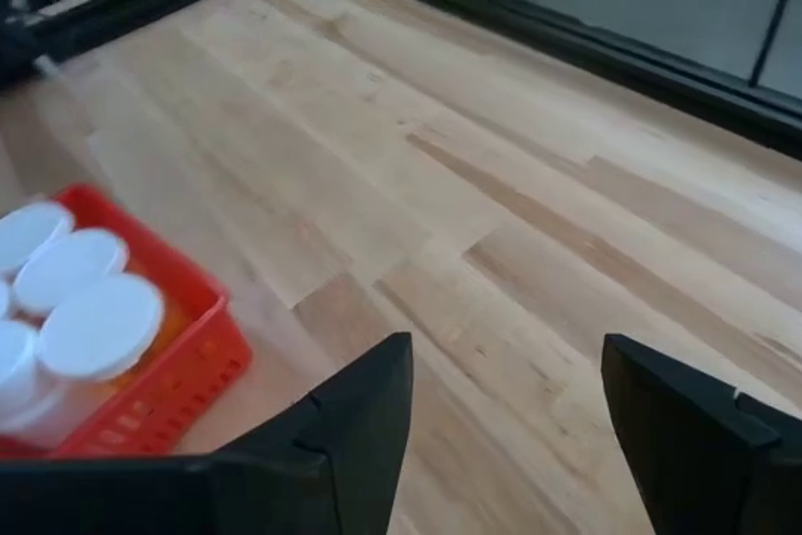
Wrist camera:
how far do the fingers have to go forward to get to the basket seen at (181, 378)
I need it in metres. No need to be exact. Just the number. 0.08
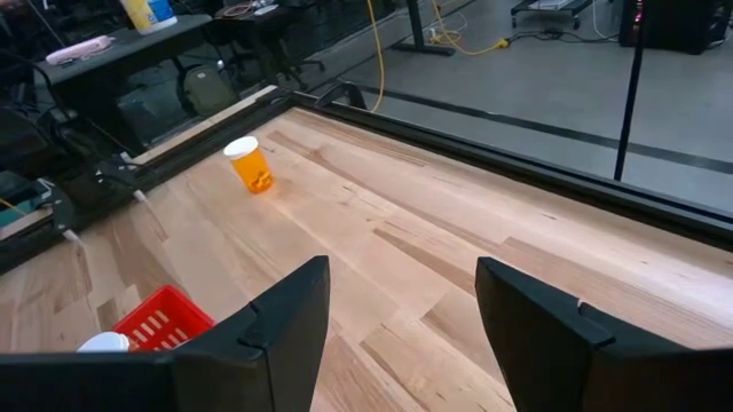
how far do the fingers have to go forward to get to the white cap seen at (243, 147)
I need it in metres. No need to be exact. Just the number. 0.39
